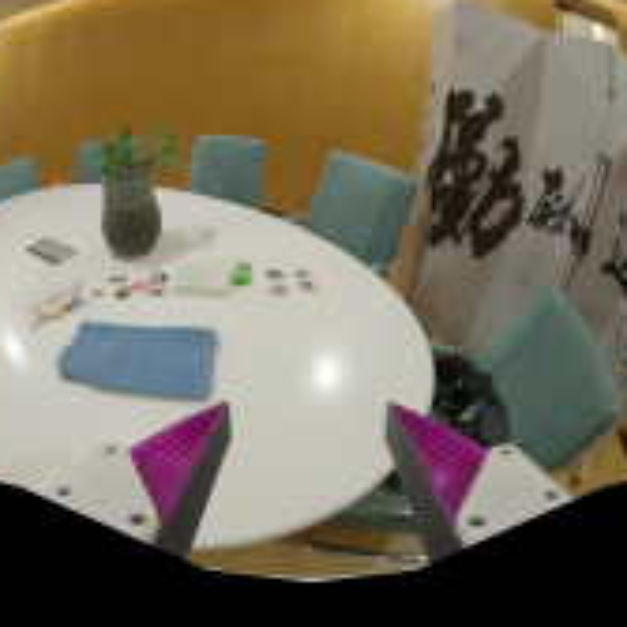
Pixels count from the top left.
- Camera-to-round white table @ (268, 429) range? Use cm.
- 54.3 cm
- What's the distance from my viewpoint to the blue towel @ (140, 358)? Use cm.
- 59.7 cm
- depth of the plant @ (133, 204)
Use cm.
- 81.7 cm
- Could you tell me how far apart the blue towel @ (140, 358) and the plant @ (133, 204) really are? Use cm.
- 49.4 cm
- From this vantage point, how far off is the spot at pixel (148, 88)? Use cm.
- 235.0 cm
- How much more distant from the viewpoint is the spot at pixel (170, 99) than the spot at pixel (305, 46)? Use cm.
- 38.2 cm
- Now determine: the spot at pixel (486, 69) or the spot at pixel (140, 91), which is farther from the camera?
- the spot at pixel (140, 91)
